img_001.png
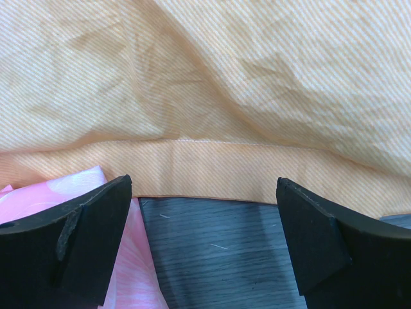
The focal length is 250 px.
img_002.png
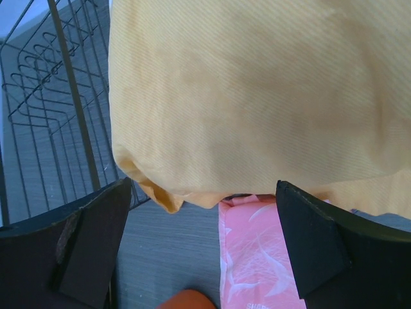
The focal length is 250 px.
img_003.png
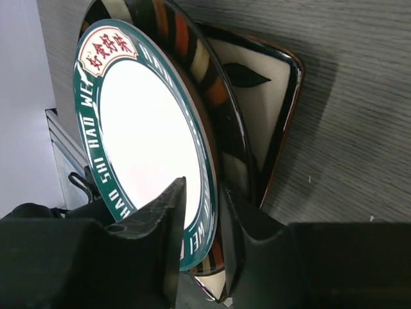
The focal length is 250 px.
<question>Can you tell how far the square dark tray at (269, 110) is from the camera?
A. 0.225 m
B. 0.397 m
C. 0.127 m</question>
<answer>C</answer>
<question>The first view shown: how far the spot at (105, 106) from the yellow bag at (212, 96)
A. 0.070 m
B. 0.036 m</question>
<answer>A</answer>
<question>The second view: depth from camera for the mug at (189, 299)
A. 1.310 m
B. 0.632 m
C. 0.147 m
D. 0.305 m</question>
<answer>D</answer>
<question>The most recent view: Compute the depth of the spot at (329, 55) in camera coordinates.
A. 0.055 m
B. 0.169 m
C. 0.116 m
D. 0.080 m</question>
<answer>C</answer>
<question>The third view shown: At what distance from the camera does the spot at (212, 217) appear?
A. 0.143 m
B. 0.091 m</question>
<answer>A</answer>
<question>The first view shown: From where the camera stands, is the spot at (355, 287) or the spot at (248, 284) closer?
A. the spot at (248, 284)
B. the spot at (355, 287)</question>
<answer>B</answer>
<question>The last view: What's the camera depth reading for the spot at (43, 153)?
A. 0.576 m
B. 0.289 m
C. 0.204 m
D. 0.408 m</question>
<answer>A</answer>
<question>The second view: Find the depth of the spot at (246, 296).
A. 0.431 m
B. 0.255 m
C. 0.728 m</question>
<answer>B</answer>
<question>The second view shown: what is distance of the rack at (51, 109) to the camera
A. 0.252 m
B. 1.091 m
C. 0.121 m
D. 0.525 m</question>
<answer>D</answer>
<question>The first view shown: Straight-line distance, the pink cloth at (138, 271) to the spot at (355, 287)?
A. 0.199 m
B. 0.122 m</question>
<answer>B</answer>
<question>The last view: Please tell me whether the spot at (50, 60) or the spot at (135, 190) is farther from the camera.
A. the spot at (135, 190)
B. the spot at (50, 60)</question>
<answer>B</answer>
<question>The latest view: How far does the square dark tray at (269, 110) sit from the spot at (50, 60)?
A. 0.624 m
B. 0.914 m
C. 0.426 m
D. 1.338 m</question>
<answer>C</answer>
